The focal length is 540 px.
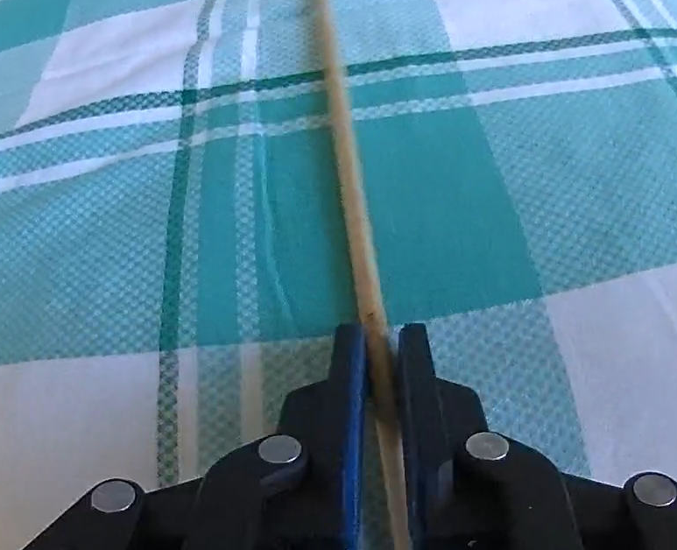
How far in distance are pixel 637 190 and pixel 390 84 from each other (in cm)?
8.7

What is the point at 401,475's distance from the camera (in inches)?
4.47

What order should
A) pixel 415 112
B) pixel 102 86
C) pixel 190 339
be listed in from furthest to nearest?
1. pixel 102 86
2. pixel 415 112
3. pixel 190 339

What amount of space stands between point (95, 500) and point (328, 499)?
35mm

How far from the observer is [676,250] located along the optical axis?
0.425 ft

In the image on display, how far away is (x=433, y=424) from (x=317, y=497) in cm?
2.5

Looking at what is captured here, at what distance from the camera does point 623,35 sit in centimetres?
17.4

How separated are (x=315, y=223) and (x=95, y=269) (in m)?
0.068

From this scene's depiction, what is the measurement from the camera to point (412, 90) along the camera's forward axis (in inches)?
6.71

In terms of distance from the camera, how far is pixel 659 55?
0.545ft

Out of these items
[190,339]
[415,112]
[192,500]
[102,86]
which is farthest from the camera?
[102,86]

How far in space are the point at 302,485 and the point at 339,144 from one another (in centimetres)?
10.9

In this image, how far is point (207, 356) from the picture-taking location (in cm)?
13.3

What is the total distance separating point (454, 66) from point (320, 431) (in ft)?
0.447

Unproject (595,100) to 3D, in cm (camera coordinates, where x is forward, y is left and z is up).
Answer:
(16.0, -8.6, 5.7)

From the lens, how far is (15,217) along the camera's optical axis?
164 millimetres

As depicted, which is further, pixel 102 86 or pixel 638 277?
pixel 102 86

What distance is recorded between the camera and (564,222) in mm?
139

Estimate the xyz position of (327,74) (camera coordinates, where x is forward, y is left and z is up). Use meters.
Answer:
(0.178, 0.004, 0.069)

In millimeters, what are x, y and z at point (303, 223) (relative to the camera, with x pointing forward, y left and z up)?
(150, 10, 14)

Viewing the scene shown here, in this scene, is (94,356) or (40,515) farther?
(94,356)

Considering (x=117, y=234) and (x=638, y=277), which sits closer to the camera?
(x=638, y=277)

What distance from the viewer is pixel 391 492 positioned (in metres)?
0.112
